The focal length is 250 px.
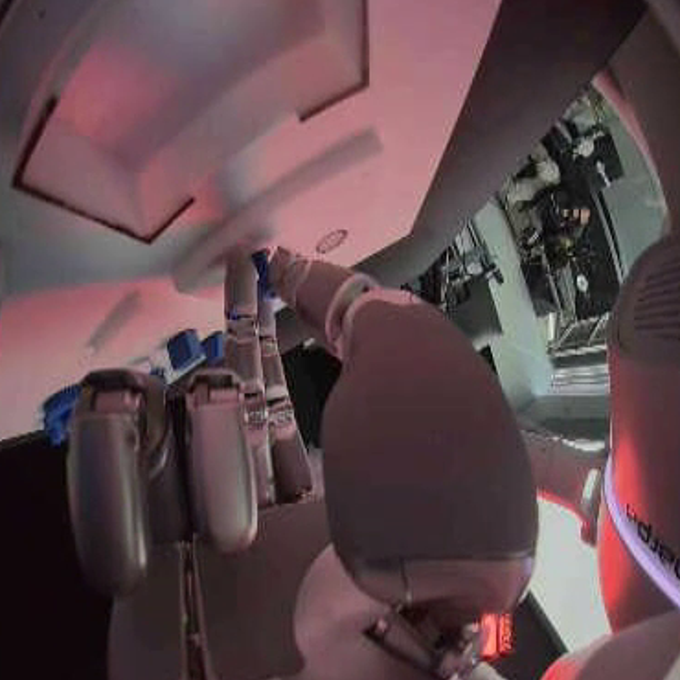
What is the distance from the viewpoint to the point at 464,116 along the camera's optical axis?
10.6cm

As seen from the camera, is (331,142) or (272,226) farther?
(272,226)

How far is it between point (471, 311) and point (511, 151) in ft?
4.505

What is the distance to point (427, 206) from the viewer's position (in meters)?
0.212

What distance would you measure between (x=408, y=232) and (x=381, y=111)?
17.8 centimetres

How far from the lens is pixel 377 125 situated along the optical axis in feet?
0.293

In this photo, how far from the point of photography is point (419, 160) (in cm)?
13.0

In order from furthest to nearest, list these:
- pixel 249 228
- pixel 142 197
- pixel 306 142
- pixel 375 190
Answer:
pixel 375 190 > pixel 249 228 > pixel 306 142 > pixel 142 197

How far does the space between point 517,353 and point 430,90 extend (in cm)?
338.4

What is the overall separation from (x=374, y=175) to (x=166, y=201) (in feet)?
0.343

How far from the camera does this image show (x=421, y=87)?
78 mm

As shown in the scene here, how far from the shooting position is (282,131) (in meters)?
0.068

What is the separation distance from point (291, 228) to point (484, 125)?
133 millimetres

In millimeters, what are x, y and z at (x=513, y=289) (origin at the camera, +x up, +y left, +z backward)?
(512, -2136, -2626)

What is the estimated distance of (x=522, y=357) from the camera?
266.1 cm

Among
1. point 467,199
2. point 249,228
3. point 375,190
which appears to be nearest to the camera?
point 249,228

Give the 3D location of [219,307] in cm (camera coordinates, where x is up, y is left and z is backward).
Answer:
(1.9, 8.4, -16.0)

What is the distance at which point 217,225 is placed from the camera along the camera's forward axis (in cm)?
9.1

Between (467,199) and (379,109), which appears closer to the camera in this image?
(379,109)

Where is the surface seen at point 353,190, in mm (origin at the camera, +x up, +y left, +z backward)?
(65, -8, -125)

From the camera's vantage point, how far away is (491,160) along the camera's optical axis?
0.174 metres

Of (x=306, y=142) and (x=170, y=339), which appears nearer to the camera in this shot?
(x=306, y=142)

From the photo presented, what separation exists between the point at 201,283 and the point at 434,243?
356 mm
